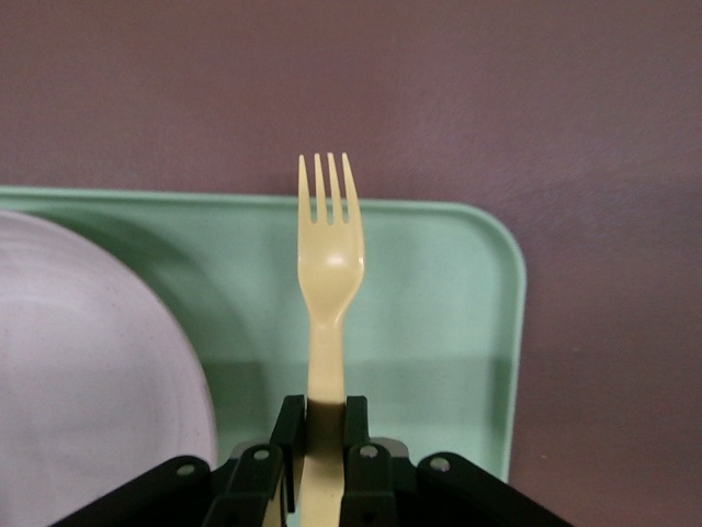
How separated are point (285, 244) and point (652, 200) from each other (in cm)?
16.6

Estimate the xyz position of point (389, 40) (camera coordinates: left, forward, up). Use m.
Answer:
(-0.016, 0.183, 0.098)

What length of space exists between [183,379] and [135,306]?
0.132ft

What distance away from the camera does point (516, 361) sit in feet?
0.617

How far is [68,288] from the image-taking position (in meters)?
0.195

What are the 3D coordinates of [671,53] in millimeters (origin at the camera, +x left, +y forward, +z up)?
(-137, 182, 91)

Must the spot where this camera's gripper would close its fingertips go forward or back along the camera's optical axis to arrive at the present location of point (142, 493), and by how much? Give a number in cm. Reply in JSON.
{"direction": "back", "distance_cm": 6.4}

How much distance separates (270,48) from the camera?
185 mm

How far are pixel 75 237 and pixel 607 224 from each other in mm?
235

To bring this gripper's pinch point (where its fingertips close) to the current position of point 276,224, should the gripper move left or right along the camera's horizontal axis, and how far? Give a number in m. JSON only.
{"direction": "left", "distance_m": 0.024}

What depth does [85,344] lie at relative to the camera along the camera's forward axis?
198 mm

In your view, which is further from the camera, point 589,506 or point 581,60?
point 589,506

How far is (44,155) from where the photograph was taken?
0.191m

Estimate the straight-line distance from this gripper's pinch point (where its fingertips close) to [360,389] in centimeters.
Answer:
3.9

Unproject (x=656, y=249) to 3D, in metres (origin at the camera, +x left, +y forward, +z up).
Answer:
(-0.138, 0.192, 0.007)

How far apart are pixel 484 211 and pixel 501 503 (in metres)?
0.127

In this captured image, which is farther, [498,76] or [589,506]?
[589,506]

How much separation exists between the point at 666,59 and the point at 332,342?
0.612 ft

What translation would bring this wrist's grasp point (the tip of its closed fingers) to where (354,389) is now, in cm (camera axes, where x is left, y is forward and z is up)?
(-1.1, 3.6, 0.1)

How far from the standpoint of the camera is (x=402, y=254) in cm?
19.2

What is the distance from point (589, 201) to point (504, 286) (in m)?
0.054

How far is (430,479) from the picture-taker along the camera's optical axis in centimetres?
10.5

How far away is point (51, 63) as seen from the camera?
18.7 cm

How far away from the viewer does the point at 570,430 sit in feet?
0.664
